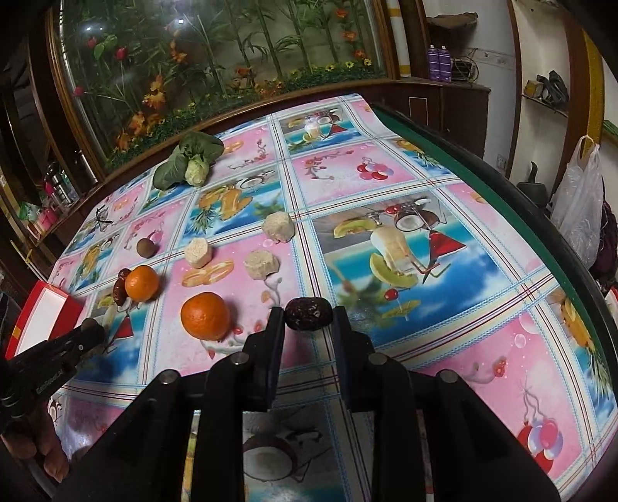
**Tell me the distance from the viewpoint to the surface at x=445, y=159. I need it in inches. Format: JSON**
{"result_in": 9.4}

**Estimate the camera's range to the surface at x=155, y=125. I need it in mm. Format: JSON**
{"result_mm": 913}

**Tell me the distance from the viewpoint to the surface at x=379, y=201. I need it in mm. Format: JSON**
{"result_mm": 204}

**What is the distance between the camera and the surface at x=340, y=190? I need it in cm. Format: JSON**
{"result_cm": 22.9}

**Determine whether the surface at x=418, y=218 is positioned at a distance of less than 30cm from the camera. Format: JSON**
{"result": true}

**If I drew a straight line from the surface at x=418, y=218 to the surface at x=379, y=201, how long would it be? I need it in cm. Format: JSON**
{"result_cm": 4.0}

